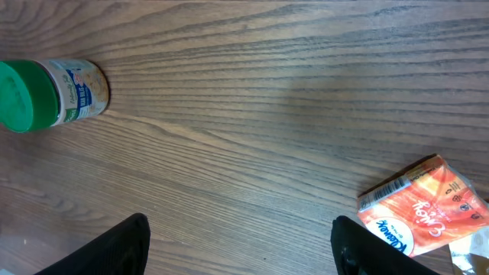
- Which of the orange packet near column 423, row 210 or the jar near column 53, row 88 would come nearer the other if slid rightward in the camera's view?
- The jar
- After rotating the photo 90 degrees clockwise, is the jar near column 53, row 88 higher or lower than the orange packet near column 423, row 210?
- Higher
